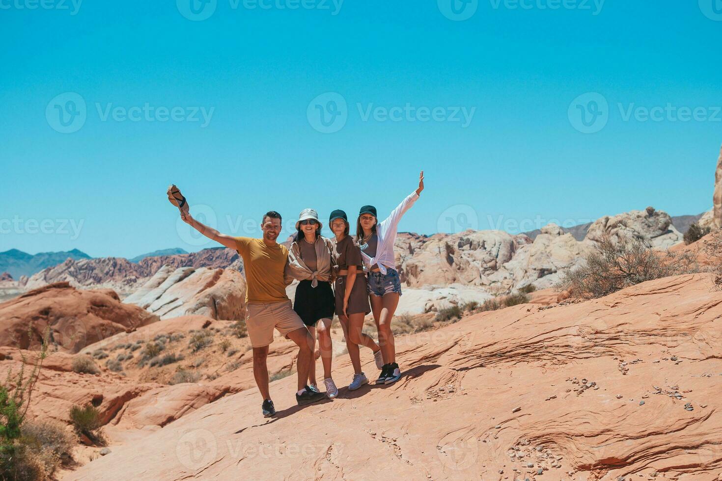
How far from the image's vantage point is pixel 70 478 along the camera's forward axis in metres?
6.22

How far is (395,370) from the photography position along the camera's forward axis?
5.95 m

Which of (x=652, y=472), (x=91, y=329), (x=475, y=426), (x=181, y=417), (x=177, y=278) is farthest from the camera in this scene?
(x=177, y=278)

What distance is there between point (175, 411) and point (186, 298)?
1735 cm

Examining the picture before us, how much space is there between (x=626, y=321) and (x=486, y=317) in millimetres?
3360

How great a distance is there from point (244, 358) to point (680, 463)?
14325mm

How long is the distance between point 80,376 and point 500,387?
1080cm

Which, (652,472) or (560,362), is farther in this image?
(560,362)

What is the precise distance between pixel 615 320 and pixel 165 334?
1908 cm

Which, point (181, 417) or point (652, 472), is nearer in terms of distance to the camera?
point (652, 472)

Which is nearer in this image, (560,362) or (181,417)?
(560,362)

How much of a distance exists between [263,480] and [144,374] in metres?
14.7

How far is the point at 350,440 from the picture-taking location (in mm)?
4430

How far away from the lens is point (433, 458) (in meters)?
3.94

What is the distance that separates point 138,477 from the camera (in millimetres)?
4984

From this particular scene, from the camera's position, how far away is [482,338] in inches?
242

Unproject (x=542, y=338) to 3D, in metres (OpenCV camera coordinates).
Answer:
(1.98, 1.07, 5.27)

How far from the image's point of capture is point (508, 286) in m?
33.5

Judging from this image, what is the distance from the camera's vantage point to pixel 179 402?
410 inches

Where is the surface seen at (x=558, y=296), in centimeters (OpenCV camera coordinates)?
(389, 111, 949)

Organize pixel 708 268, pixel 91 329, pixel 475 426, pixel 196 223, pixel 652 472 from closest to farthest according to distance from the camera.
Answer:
pixel 652 472 < pixel 475 426 < pixel 196 223 < pixel 708 268 < pixel 91 329

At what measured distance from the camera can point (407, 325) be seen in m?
17.1

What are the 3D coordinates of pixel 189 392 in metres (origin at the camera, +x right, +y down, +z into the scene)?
(-3.78, 3.37, 10.66)
